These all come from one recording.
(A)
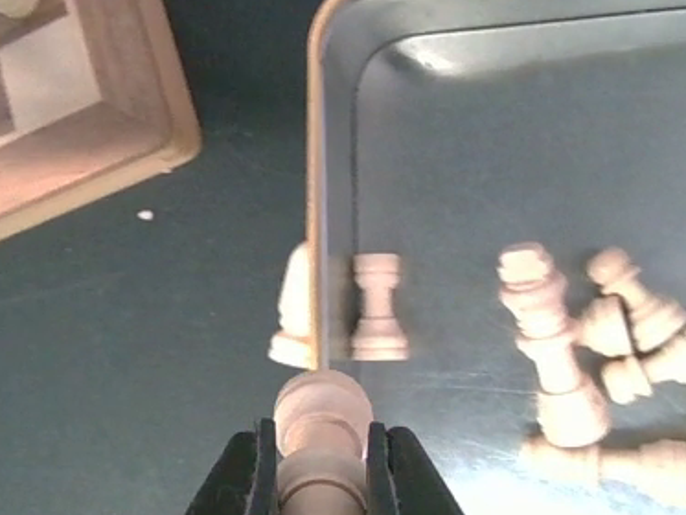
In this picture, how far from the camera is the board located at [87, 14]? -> 22.9 centimetres
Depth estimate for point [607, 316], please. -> 19.6 centimetres
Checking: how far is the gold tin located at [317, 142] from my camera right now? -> 17.8 centimetres
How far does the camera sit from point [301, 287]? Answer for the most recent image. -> 22.0 centimetres
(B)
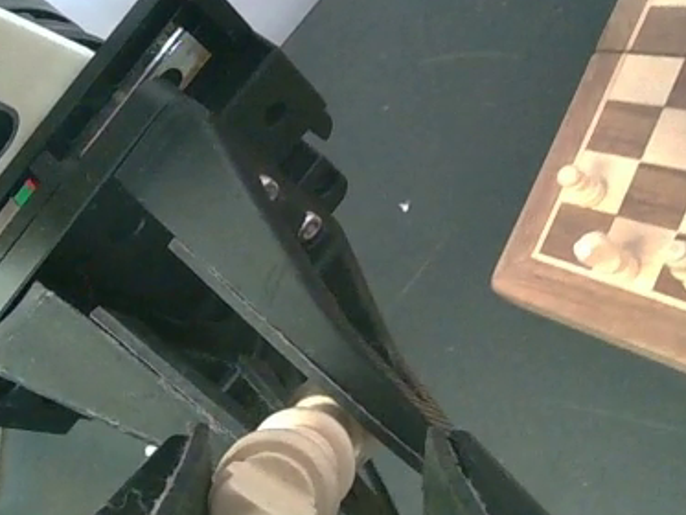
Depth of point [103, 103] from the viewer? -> 14.1 centimetres
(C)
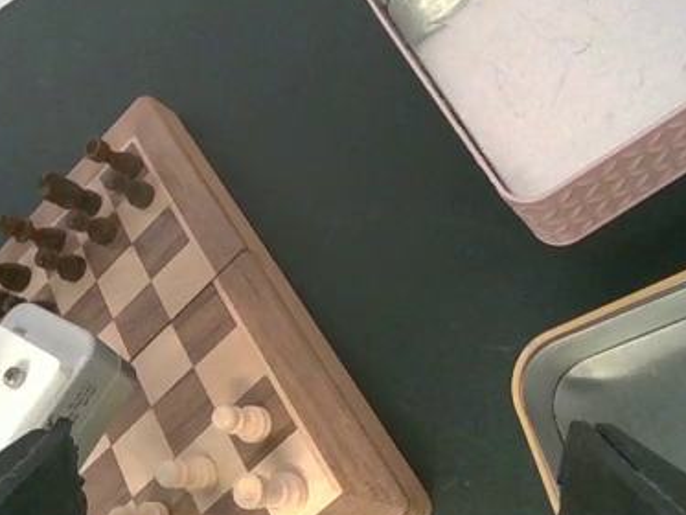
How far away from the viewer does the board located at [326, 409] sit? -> 30.3 centimetres
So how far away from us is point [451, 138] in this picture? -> 34.1 centimetres
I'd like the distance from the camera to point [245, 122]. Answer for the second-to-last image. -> 16.8 centimetres
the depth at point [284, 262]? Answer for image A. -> 23.7 centimetres
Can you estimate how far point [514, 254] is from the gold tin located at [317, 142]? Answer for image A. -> 5.8 centimetres
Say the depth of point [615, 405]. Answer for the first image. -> 20.5 centimetres
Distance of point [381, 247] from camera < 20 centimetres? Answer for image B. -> No
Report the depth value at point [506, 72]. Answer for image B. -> 46.8 centimetres
